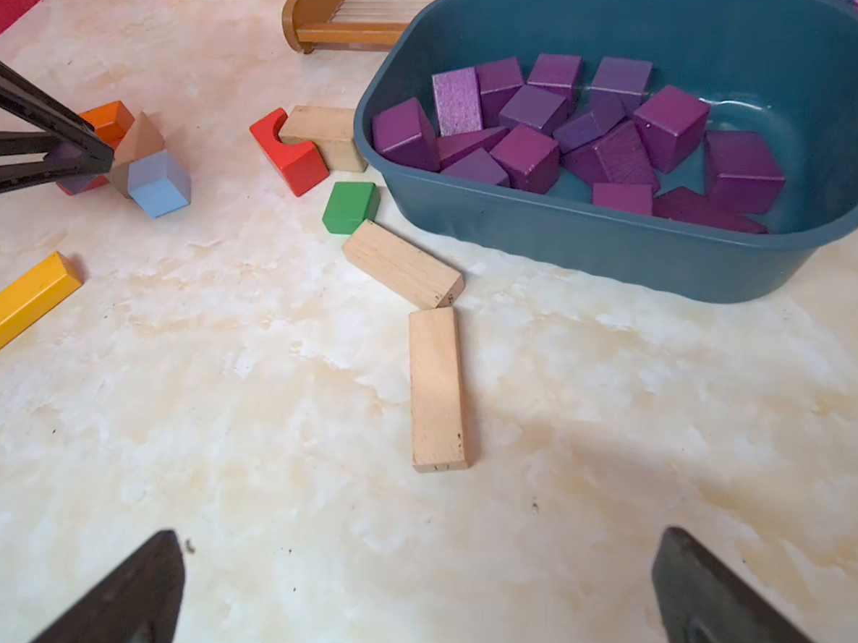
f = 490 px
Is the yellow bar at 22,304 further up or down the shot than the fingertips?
up

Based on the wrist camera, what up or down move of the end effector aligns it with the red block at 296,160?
0.009 meters up

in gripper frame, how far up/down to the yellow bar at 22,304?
0.073 meters down

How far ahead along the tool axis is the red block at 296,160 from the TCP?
0.264 meters

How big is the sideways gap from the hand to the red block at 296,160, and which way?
0.081 meters to the left

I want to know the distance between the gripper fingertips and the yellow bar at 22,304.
0.358 meters

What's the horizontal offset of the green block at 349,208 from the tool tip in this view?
0.043 meters to the left

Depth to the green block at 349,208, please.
0.312 meters

